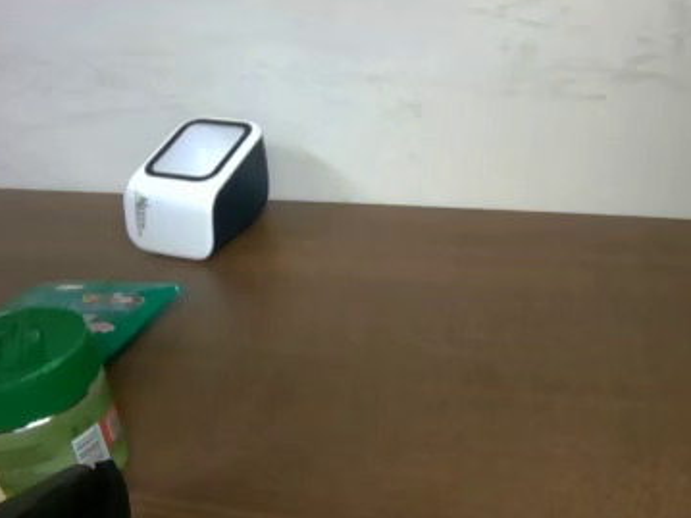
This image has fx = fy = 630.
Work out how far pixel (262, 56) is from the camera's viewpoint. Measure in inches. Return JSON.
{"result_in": 23.8}
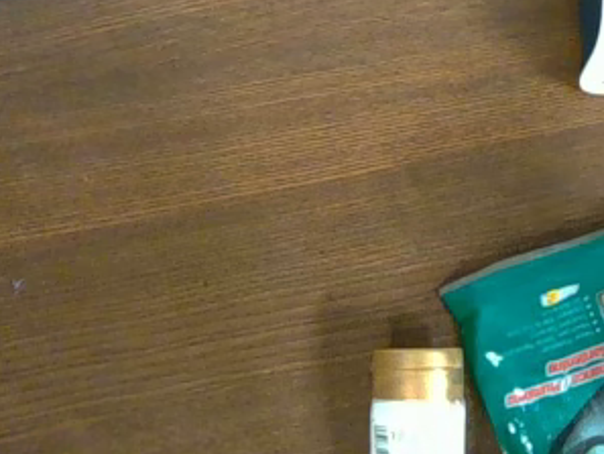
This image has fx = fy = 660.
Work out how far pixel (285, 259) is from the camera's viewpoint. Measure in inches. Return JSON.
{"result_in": 15.2}
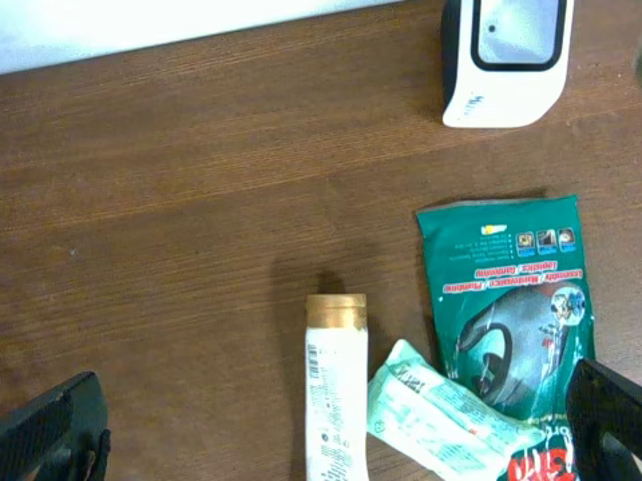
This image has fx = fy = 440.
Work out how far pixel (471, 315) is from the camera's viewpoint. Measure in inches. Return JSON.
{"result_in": 14.2}
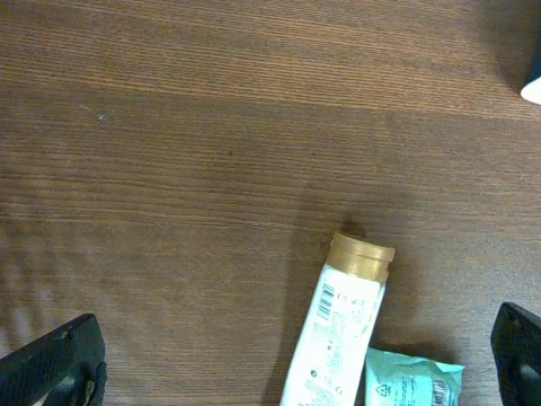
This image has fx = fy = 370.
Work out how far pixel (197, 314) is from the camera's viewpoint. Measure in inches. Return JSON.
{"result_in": 12.0}
